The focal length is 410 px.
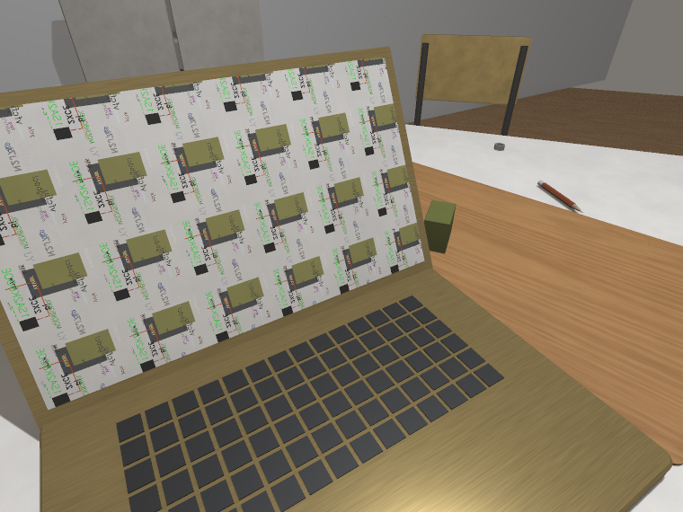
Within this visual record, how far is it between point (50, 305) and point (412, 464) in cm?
26.6

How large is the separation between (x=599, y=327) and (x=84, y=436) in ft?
1.40

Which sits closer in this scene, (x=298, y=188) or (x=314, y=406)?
(x=314, y=406)

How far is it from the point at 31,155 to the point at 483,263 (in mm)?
415

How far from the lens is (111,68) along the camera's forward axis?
1638 millimetres

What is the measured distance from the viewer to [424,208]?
22.02 inches

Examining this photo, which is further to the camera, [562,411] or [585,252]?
[585,252]

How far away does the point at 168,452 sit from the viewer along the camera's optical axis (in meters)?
0.27

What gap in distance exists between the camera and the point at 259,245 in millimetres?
346

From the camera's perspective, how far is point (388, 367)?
328mm

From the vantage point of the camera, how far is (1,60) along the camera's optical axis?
6.298 feet

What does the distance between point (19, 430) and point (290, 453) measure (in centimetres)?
20.4

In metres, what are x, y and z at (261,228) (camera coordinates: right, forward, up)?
(-0.067, 0.346, 0.023)

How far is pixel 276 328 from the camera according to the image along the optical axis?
1.184ft

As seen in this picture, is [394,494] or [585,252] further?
[585,252]

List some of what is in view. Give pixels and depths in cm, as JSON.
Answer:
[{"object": "pencil", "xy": [559, 196], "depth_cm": 57.6}, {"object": "laptop", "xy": [264, 314], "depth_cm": 35.4}, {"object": "block", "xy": [439, 225], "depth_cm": 45.6}]

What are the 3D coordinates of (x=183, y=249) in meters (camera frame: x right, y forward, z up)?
(-0.122, 0.319, 0.005)

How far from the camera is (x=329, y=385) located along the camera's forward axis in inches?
12.35
